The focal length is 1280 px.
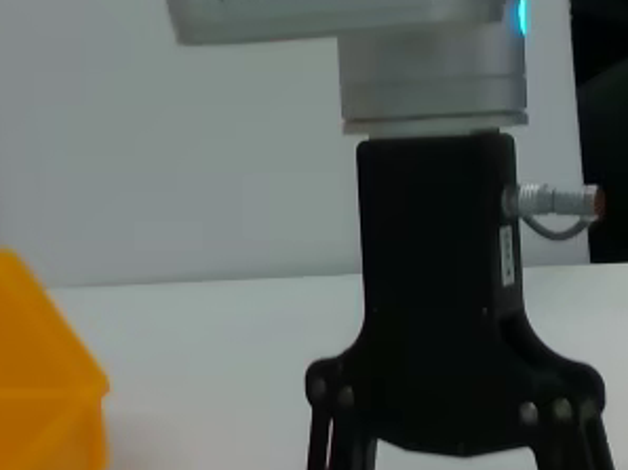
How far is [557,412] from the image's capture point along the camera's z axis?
1.238 feet

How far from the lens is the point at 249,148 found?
83.6 centimetres

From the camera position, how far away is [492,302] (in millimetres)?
375

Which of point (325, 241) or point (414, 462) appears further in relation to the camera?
point (325, 241)

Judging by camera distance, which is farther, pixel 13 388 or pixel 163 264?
pixel 163 264

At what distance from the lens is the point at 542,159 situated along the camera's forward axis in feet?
2.647

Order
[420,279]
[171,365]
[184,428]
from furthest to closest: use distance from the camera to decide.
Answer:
[171,365] > [184,428] > [420,279]

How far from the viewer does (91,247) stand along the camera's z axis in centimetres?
87.8

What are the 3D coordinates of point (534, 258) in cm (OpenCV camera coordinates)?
(13.7, 1.4, 82.5)

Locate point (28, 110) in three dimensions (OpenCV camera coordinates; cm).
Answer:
(-19.3, -8.4, 85.5)

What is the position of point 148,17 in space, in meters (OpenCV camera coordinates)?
(-0.107, -0.141, 0.821)

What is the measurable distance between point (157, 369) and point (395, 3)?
0.416 meters

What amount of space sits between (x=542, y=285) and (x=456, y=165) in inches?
16.45

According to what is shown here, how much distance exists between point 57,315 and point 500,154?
24.2 centimetres

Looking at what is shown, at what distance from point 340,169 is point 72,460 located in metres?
0.360

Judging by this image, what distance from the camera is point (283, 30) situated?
36.2 cm

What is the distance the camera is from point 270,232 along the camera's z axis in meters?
0.852

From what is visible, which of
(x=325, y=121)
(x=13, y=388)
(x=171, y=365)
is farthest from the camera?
(x=325, y=121)

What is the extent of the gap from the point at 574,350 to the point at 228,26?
37.0 cm

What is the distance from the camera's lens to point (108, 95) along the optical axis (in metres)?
0.842

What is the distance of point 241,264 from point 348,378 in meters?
0.464

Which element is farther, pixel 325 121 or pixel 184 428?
pixel 325 121

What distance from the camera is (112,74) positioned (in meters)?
0.837
